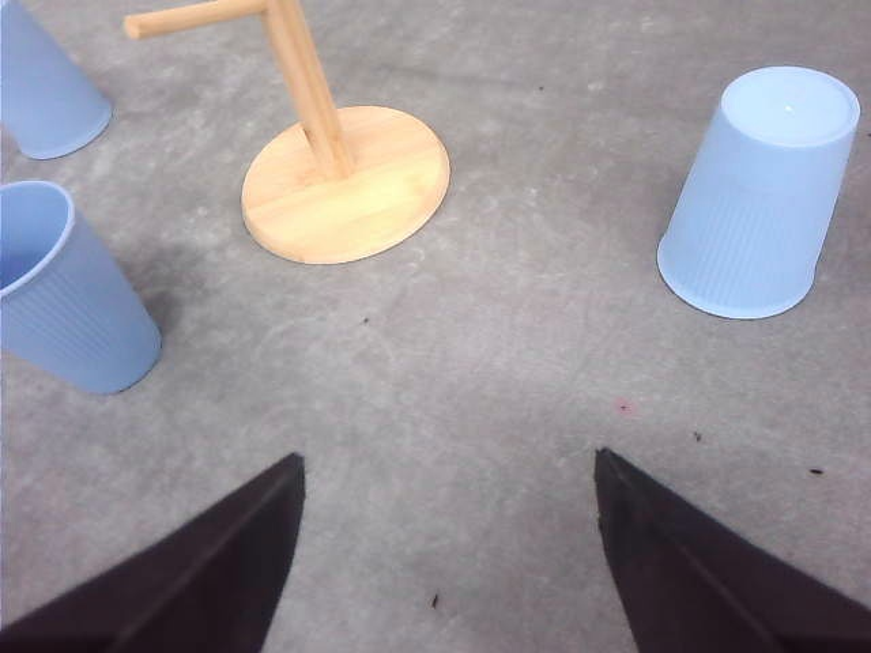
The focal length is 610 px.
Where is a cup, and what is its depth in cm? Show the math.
Pixel: (742, 241)
Endpoints: (721, 315), (793, 67)
Apparent span = √((793 − 721)² + (315 − 67)²) = 258 px
Actual span ≈ 12.6 cm
Depth = focal length × actual span ÷ apparent span = 610 × 12.6 ÷ 258 = 29.8 cm
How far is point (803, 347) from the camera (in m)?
0.325
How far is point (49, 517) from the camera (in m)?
0.332
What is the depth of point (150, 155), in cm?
50.0
